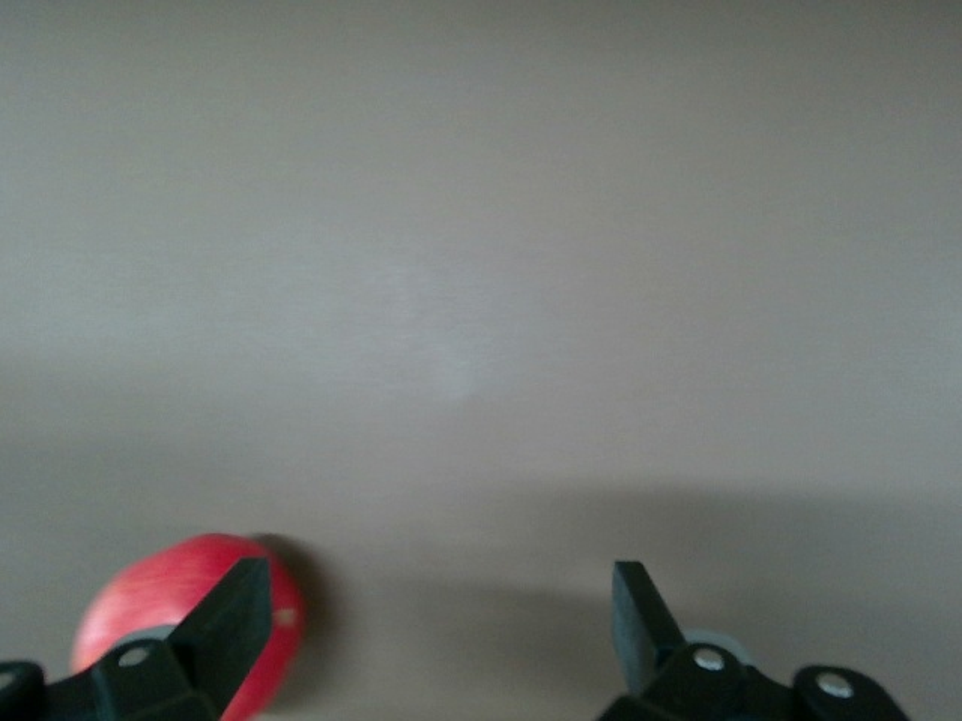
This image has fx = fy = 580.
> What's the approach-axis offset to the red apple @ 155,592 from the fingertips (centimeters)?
Close to 5.4 cm.
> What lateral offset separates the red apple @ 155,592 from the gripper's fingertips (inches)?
For the red apple @ 155,592: 4.5 in left.
